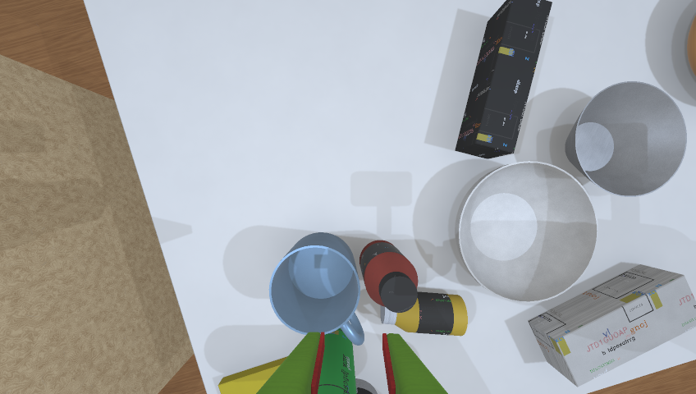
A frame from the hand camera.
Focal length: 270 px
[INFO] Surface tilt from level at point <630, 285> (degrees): 90
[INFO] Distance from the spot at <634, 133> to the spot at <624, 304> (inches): 7.6
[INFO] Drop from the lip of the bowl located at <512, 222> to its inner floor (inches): 1.7
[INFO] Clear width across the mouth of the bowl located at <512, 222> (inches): 5.7
